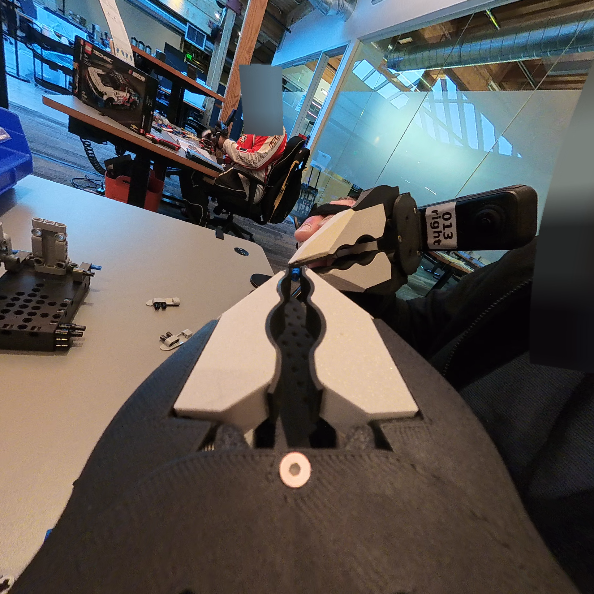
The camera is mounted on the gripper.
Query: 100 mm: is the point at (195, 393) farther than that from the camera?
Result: No
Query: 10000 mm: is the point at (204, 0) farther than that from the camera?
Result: No
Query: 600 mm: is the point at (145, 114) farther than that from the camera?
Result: Yes
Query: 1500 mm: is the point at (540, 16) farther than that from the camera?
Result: Yes
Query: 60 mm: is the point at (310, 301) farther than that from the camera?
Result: Yes
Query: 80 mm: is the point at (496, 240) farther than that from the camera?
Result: Yes
